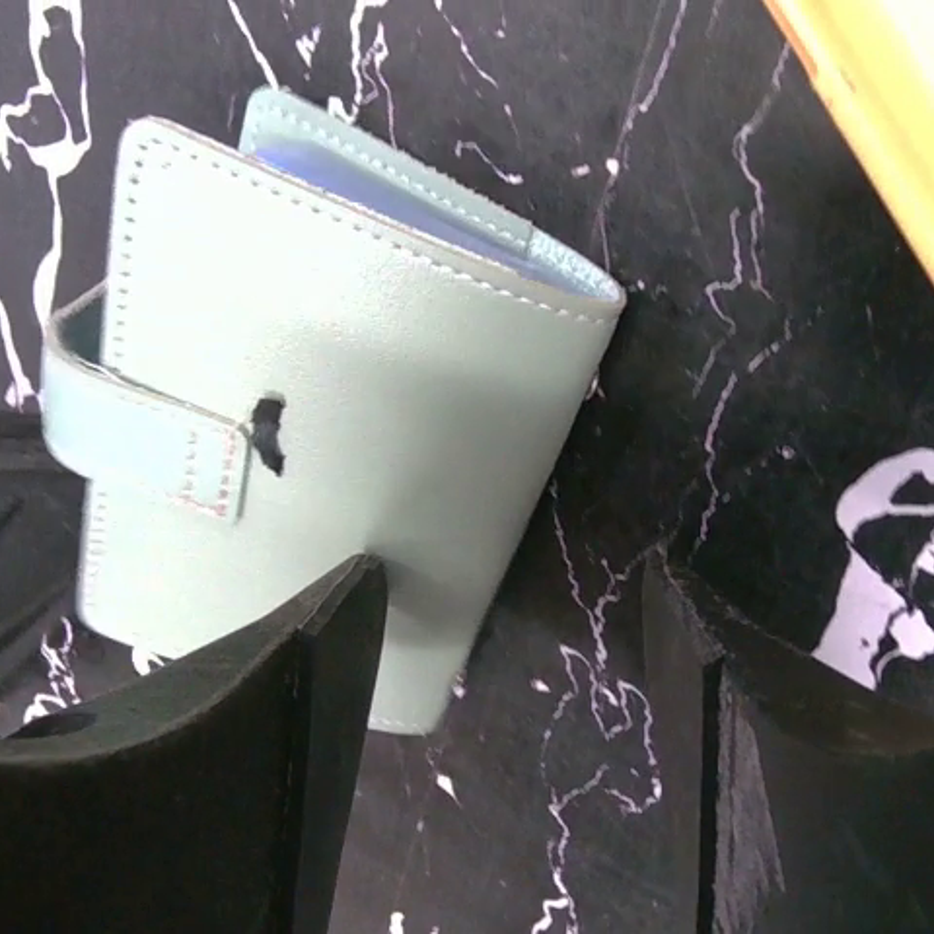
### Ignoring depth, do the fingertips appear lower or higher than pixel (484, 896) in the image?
Higher

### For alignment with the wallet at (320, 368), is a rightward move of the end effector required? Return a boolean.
False

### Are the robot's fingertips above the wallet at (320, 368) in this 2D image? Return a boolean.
False

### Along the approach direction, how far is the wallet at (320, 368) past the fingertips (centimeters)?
1.4 cm

